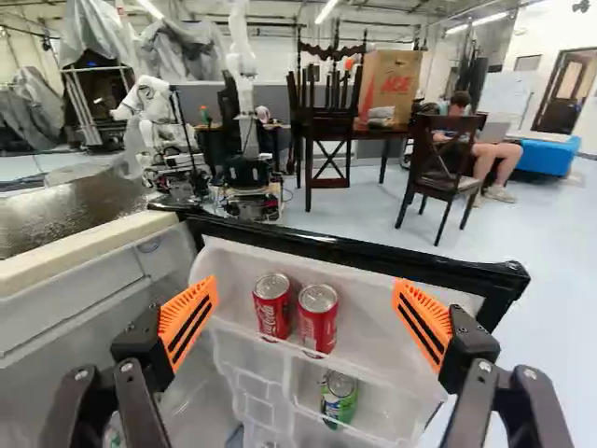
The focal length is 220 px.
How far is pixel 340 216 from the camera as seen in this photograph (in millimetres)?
2169

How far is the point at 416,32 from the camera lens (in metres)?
6.445

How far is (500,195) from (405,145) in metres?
1.864

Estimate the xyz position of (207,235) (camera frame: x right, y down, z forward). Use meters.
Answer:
(-0.165, 0.005, 0.365)

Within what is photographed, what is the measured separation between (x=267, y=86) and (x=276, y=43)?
4.718m

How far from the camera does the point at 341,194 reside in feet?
8.801

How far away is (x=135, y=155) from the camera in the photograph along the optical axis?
264.9 cm

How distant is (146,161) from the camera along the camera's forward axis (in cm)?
205.8

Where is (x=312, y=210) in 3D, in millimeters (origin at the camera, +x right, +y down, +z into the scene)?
(49, -229, 2281)

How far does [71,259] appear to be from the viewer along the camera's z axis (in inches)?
10.70

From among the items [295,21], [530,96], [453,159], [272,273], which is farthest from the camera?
[295,21]

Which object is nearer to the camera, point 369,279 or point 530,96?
point 369,279

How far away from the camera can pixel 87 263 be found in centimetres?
28.8

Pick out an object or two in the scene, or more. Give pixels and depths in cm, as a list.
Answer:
- green can [338, 397]: 36.5 cm
- fridge door [365, 247]: 28.3 cm

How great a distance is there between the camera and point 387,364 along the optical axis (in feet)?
1.053

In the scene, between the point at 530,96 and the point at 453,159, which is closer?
the point at 453,159

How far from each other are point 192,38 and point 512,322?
14.404ft

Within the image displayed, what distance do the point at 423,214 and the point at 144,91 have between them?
2782 mm
